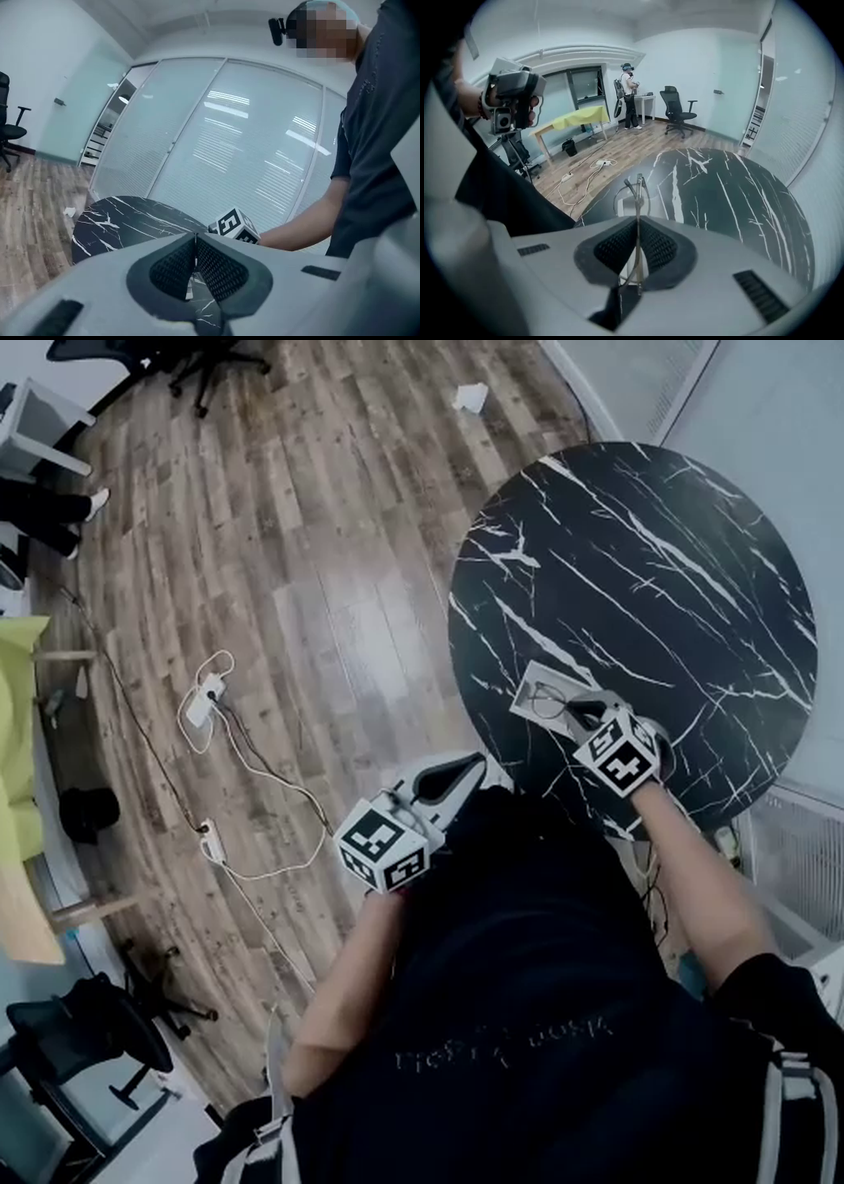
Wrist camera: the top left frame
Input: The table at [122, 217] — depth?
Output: 391 millimeters
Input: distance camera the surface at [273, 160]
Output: 853 millimeters
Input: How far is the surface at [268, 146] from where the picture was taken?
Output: 882 millimeters
